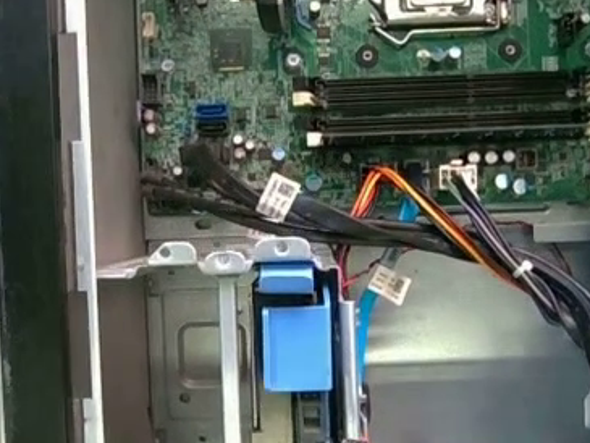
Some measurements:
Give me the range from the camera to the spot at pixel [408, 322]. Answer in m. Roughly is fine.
It's about 0.35 m away.
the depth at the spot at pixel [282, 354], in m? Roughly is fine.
The depth is 0.20 m.
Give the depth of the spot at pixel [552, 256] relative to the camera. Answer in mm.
Approximately 348 mm.
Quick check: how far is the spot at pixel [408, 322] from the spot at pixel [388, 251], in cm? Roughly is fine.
7 cm or so.
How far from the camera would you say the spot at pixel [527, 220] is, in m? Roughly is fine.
Close to 0.34 m.
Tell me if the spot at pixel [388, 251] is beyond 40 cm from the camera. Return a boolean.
false
